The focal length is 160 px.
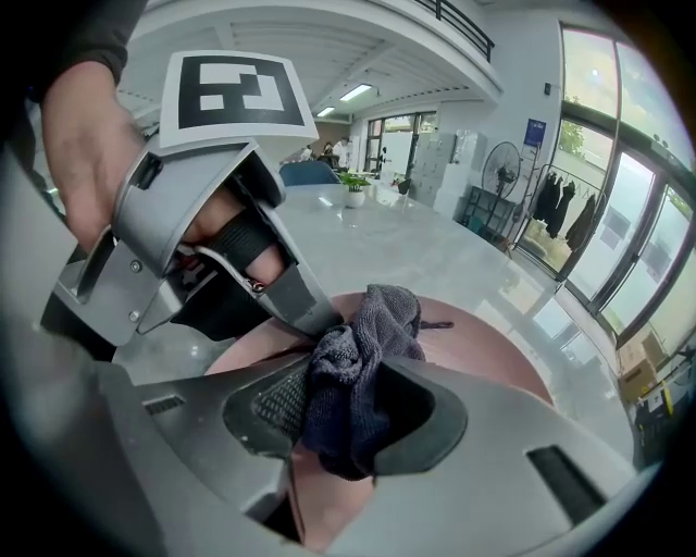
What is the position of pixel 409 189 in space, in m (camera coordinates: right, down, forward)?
(1.470, -1.972, 3.463)

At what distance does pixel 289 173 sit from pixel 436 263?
952mm

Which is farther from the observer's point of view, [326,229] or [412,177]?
[412,177]

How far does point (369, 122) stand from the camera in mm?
4778

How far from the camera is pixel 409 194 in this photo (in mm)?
3508

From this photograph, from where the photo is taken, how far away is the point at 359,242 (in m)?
0.281

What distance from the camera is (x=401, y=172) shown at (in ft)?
14.165

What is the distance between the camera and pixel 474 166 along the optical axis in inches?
83.35

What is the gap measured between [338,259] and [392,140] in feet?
19.531

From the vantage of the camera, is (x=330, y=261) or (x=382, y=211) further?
(x=382, y=211)

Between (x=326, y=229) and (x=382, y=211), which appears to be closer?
(x=326, y=229)

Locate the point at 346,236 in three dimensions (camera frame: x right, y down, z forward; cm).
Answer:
(0.0, -6.8, 29.4)

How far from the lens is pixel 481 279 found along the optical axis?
22.5cm

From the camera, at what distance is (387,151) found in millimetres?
4566

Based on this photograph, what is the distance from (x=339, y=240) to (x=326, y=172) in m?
0.837

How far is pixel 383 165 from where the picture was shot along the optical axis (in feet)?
16.231

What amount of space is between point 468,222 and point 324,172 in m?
2.874
